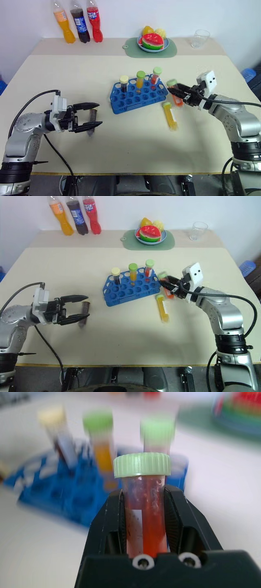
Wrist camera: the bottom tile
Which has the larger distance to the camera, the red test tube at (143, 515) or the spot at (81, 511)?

spot at (81, 511)

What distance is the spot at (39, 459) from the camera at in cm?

26.8

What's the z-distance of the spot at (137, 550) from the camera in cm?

9.3

